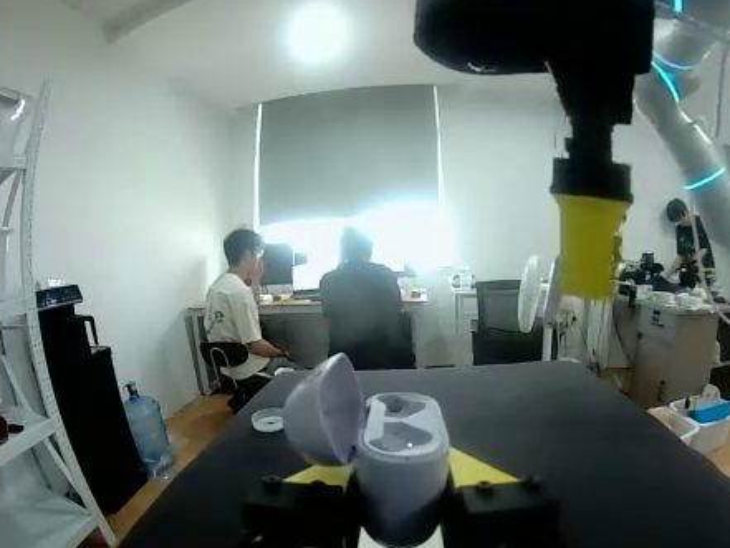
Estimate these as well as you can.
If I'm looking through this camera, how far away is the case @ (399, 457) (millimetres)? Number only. 80
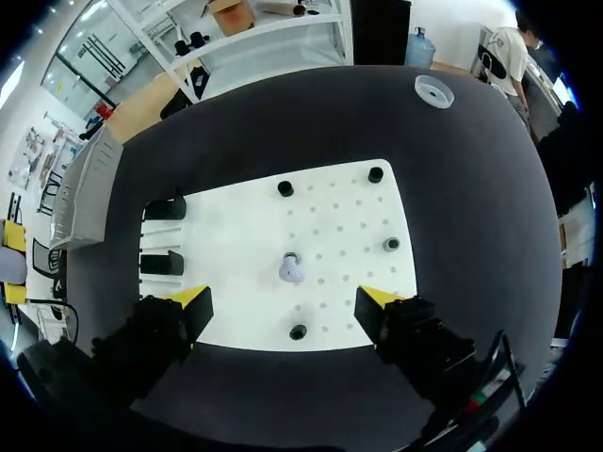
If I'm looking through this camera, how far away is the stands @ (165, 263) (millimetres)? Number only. 163
